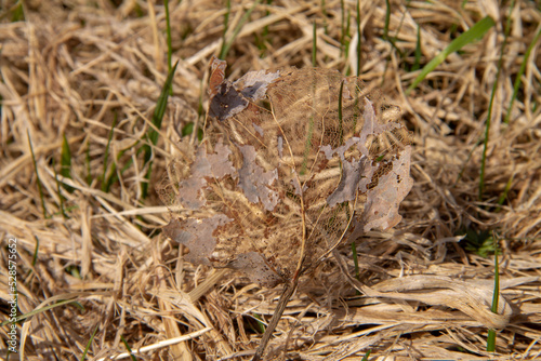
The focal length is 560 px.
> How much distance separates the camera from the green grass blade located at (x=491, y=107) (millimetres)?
182
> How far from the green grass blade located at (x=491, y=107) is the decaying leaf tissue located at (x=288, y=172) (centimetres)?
8.0
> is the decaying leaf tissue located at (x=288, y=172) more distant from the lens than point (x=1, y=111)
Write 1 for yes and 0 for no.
0
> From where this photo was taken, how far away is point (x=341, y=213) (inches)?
5.6
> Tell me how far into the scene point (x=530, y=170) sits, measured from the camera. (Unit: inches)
7.3
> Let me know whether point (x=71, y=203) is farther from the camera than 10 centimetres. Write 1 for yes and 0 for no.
1
